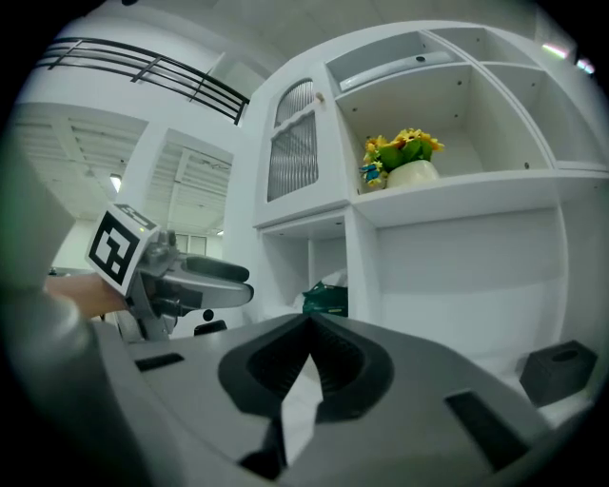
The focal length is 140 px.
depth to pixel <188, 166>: 66 inches.
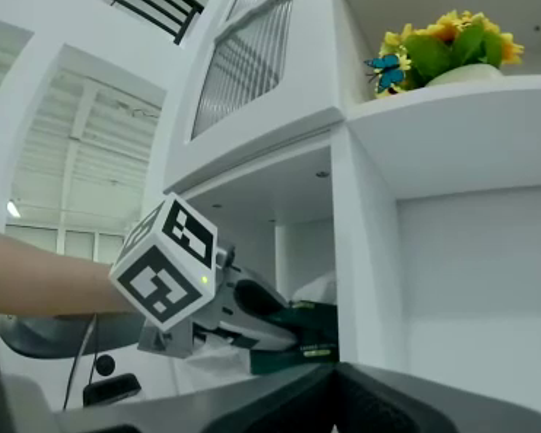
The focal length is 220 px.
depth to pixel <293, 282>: 18 inches.
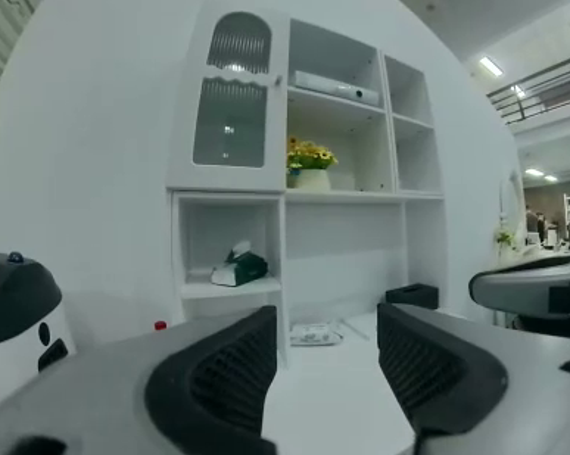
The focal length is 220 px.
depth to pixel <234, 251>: 26 inches.
